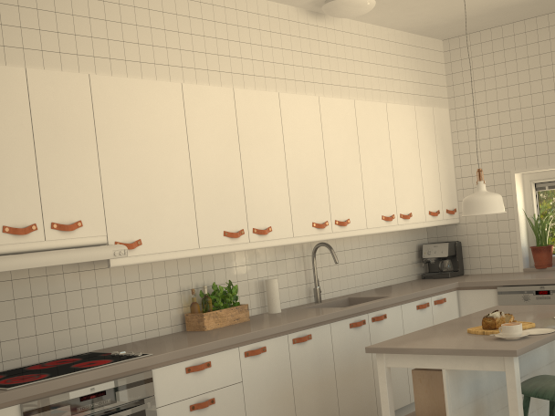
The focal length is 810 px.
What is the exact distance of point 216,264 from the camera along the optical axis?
199 inches

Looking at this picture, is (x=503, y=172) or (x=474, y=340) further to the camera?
(x=503, y=172)

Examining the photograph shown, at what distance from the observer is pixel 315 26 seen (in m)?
5.49

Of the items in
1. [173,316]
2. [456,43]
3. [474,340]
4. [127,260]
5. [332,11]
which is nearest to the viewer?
[474,340]

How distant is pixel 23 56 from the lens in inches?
151

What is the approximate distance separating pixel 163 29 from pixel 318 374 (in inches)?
85.2

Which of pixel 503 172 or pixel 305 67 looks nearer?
pixel 305 67

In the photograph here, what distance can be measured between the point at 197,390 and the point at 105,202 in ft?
3.43

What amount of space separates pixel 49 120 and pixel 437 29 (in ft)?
11.6

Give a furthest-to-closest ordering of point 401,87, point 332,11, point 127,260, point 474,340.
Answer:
point 401,87 → point 332,11 → point 127,260 → point 474,340

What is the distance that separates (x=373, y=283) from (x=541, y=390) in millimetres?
2821

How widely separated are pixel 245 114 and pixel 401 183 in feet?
5.55

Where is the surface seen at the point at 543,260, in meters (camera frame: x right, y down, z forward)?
(2.09, 0.41, 6.22)

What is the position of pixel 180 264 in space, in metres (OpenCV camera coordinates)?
(-0.57, 0.33, 4.83)

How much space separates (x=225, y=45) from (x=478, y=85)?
260 cm

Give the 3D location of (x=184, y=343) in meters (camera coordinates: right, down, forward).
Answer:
(-0.48, 0.71, 4.22)

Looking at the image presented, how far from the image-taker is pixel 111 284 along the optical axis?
14.6 feet

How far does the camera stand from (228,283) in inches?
196

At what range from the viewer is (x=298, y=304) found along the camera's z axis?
220 inches

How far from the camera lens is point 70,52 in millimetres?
4028

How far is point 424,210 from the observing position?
6.30 m

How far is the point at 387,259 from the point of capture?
645 centimetres

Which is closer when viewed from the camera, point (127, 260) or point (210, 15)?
point (127, 260)
